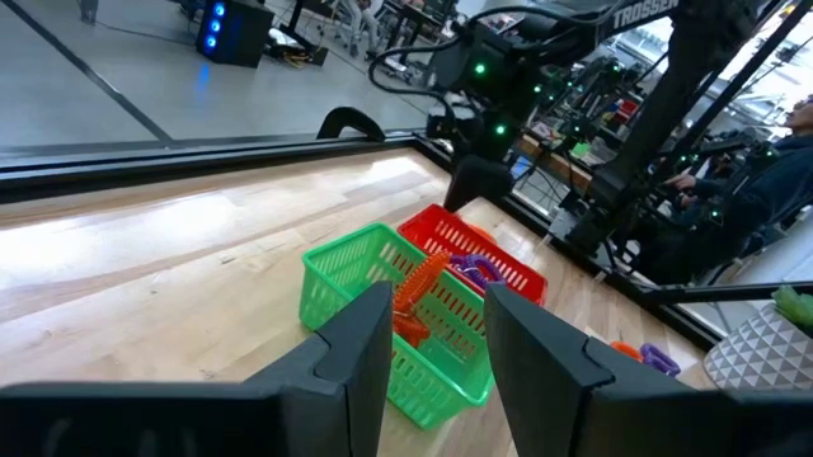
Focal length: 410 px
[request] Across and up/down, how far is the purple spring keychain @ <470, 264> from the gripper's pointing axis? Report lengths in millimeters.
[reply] Move 49 mm to the right and 115 mm down.
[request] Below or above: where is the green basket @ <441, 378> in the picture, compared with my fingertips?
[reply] In the picture, the green basket @ <441, 378> is below the fingertips.
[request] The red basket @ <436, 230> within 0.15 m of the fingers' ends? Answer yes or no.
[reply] no
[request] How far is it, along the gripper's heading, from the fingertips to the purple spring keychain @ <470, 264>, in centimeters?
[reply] The purple spring keychain @ <470, 264>: 27.9 cm.
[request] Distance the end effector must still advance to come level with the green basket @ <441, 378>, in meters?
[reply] 0.107 m or so.
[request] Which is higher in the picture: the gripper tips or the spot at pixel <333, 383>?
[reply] The gripper tips are higher in the picture.
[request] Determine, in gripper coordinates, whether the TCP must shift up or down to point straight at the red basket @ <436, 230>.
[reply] In the gripper frame, pointing straight at the red basket @ <436, 230> requires the gripper to move down.
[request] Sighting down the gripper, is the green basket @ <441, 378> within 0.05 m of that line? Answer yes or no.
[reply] no
